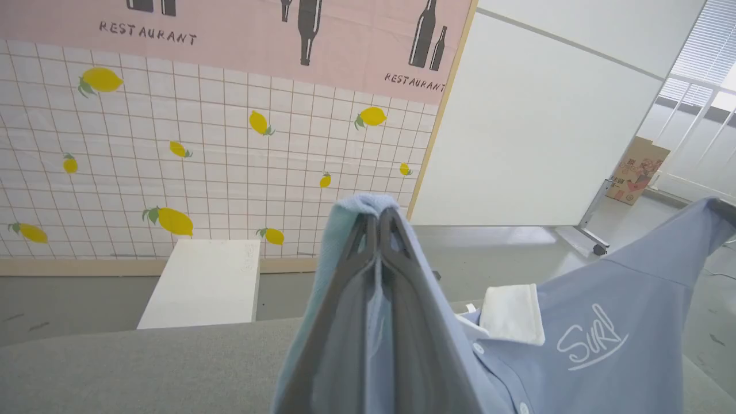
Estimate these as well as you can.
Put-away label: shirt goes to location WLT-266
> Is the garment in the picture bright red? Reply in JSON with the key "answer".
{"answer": "no"}
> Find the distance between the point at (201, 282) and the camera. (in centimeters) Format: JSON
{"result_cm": 67.8}
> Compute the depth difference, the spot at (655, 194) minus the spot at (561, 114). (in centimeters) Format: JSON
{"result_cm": 144.0}
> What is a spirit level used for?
It is used to check whether a surface is perfectly horizontal or vertical.
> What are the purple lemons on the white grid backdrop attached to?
The lemons on the backdrop are yellow, not purple, and they are drawn with green leaves on the grid pattern.
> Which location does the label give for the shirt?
Location WLT-266
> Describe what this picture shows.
A gripper holds up part of a light blue garment with white writing on it, in front of a backdrop with yellow lemons on a grid and dark bottles on a pink band.
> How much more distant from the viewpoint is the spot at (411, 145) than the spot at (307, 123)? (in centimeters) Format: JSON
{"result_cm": 11.0}
